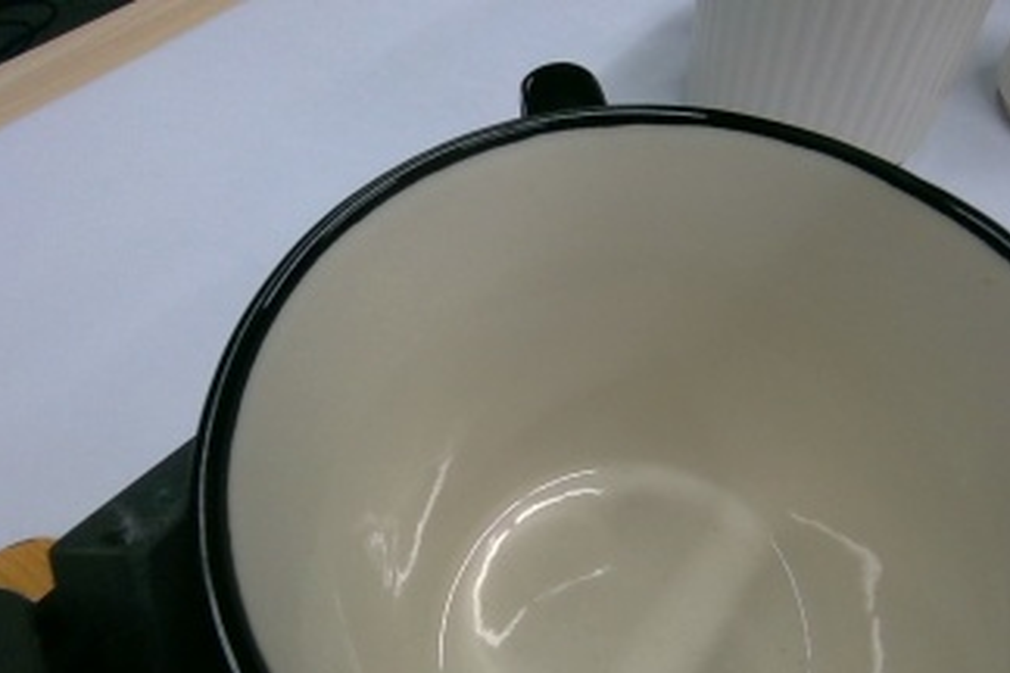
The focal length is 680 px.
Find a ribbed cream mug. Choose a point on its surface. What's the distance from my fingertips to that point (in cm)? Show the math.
Where the fingertips would meet: pixel (637, 419), depth: about 11.4 cm
Ribbed cream mug: pixel (833, 66), depth: about 18.7 cm
Ahead = object depth - fingertip depth = 18.7 - 11.4 = 7.3 cm
Right of the fingertips: about 6.1 cm
Down from the fingertips: about -9.3 cm
Total distance = sqrt(ahead^2 + right^2 + down^2) = sqrt(7.3^2 + 6.1^2 + (-9.3)^2) = 13.3 cm
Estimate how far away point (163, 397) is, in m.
0.179
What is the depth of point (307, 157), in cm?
23.7
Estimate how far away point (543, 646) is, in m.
0.118
